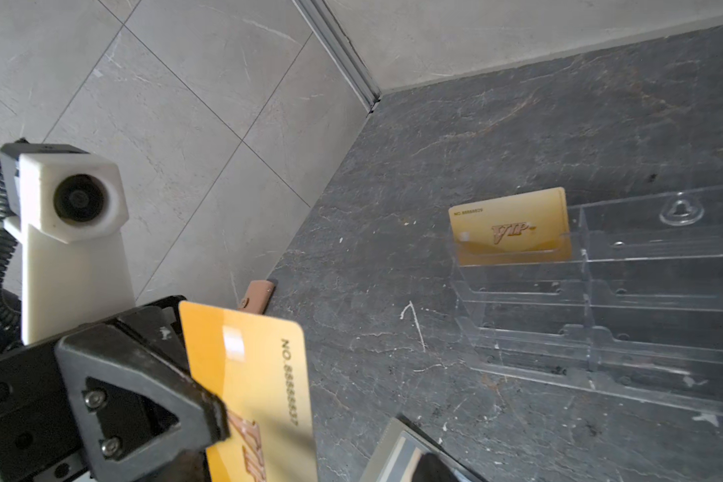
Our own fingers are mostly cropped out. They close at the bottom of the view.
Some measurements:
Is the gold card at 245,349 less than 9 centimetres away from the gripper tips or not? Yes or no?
yes
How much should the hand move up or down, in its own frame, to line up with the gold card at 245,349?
up by 2.7 centimetres
